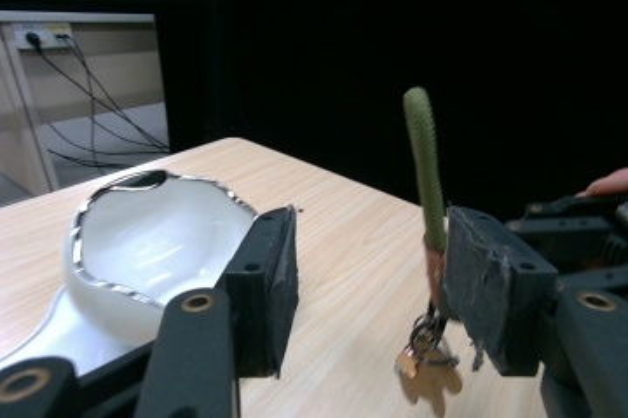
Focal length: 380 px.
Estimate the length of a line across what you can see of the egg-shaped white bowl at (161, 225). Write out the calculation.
True span ≈ 13.0 cm
Edge pixels: (80, 312), (212, 180)
Span in the image = sqrt((212 - 80)^2 + (312 - 180)^2) = 187 px
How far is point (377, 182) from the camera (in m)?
1.20
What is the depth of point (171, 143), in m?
1.46
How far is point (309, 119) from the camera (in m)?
1.27
